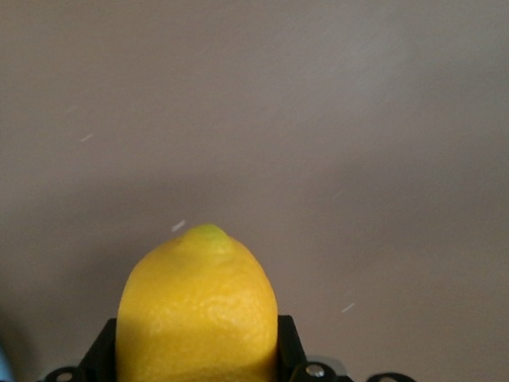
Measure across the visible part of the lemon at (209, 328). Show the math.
Actual span ≈ 5.5 cm
Opposite edges: (117, 328), (276, 328)
Span in pixels = 276 - 117 = 159 px
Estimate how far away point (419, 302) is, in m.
0.34
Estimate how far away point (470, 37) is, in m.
0.30
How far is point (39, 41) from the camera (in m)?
0.30
